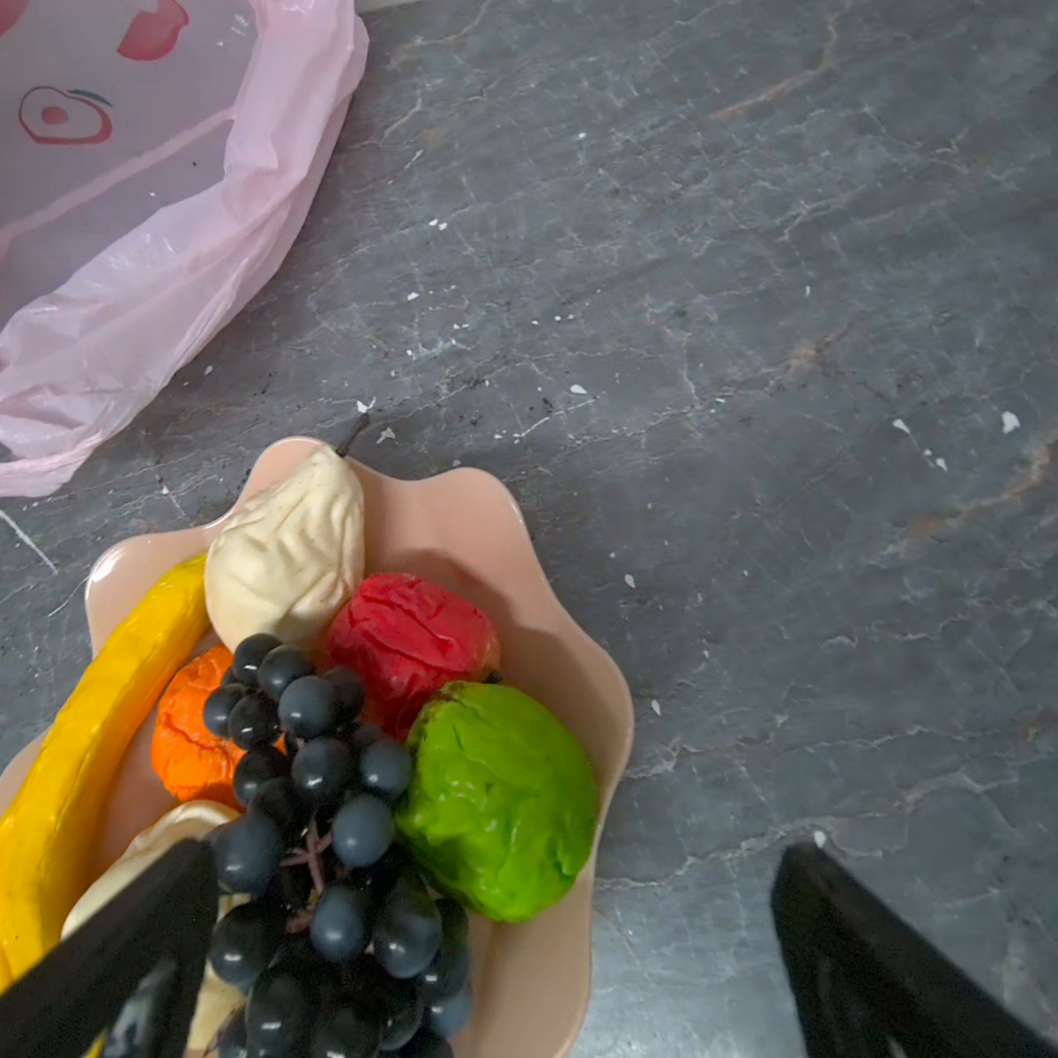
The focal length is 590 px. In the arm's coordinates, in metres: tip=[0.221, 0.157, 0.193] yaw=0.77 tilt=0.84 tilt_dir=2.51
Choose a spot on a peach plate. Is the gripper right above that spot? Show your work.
Peach plate: pixel (443, 526)
Where the gripper would land: (545, 820)
Gap right in the picture: about -0.048 m
Gap up in the picture: about 0.110 m
Picture right, in the arm's axes = (cos(yaw), sin(yaw)) = (cos(0.77), sin(0.77)) = (0.718, 0.696)
Picture up, in the arm's axes = (-sin(yaw), cos(yaw)) = (-0.696, 0.718)
Move = gap right * picture right + gap up * picture up = -0.048 * (0.718, 0.696) + 0.110 * (-0.696, 0.718) = (-0.111, 0.046) m
New position = tip + move = (0.221, 0.157) + (-0.111, 0.046) = (0.110, 0.203) m
Length of the move = sqrt((-0.111)^2 + 0.046^2) = 0.120 m
Lined up (within 0.02 m)? 0.120 >= 0.02, so no
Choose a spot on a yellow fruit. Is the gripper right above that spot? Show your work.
Yellow fruit: pixel (37, 872)
Where the gripper would land: (545, 820)
Gap right in the picture: about -0.184 m
Gap up in the picture: about -0.018 m
Picture right, in the arm's axes = (cos(yaw), sin(yaw)) = (cos(0.77), sin(0.77)) = (0.718, 0.696)
Picture up, in the arm's axes = (-sin(yaw), cos(yaw)) = (-0.696, 0.718)
Move = gap right * picture right + gap up * picture up = -0.184 * (0.718, 0.696) + (-0.018) * (-0.696, 0.718) = (-0.120, -0.141) m
New position = tip + move = (0.221, 0.157) + (-0.120, -0.141) = (0.101, 0.016) m
Length of the move = sqrt((-0.120)^2 + (-0.141)^2) = 0.185 m
Lined up (within 0.02 m)? 0.185 >= 0.02, so no
